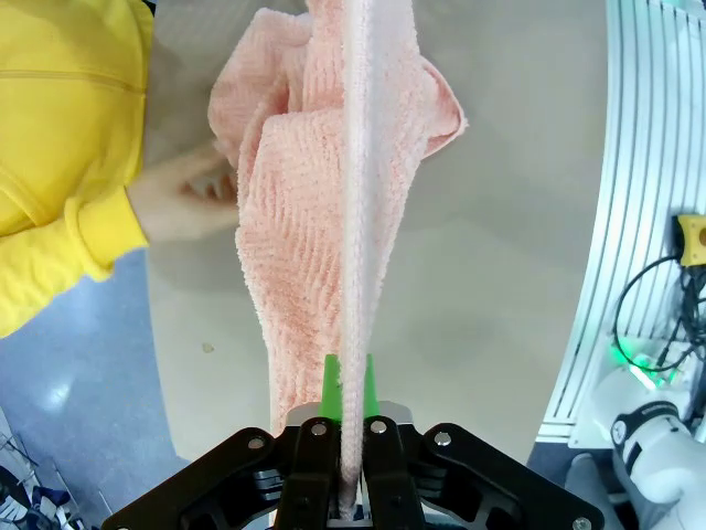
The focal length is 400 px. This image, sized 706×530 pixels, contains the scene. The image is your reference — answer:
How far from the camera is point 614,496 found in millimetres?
1311

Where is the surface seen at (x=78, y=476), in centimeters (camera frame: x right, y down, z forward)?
(-206.0, 154.2, 222.8)

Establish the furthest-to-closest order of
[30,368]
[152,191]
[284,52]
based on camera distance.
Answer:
[30,368]
[284,52]
[152,191]

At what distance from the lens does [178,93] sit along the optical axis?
465mm

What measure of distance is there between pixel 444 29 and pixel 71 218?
454 mm

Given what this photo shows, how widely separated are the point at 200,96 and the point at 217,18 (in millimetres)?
110

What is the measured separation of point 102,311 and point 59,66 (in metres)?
1.721

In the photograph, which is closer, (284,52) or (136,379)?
(284,52)

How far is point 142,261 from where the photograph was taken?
1.574 meters

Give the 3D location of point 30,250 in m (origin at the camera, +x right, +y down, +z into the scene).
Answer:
(-0.346, -0.023, 0.331)

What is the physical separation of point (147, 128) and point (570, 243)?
0.577m

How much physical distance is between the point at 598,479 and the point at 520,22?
172.7 centimetres

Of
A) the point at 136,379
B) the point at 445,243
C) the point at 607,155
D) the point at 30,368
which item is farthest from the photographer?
the point at 30,368

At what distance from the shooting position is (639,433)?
0.459 meters

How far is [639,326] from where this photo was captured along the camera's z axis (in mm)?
574

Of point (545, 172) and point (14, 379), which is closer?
point (545, 172)

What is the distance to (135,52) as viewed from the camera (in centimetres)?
43.1

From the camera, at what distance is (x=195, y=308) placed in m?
0.547

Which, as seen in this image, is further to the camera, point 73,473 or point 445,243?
point 73,473

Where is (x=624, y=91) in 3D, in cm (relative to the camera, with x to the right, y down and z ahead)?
(42.8, -28.3, 48.0)

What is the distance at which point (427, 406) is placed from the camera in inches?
20.70

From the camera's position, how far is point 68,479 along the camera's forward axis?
2.286 meters

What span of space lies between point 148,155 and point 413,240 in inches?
14.97
